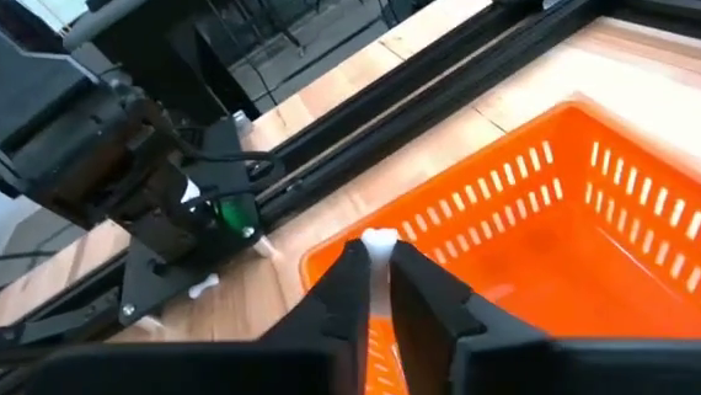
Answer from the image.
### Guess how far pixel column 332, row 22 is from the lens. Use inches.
Pixel column 332, row 22 sits about 108.3 inches away.

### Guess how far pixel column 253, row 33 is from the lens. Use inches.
Pixel column 253, row 33 sits about 120.1 inches away.

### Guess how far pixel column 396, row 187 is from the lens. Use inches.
Pixel column 396, row 187 sits about 11.0 inches away.

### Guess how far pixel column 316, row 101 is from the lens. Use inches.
Pixel column 316, row 101 sits about 16.2 inches away.

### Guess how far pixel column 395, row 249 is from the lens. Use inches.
Pixel column 395, row 249 sits about 3.9 inches away.

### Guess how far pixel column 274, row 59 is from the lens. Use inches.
Pixel column 274, row 59 sits about 109.2 inches away.

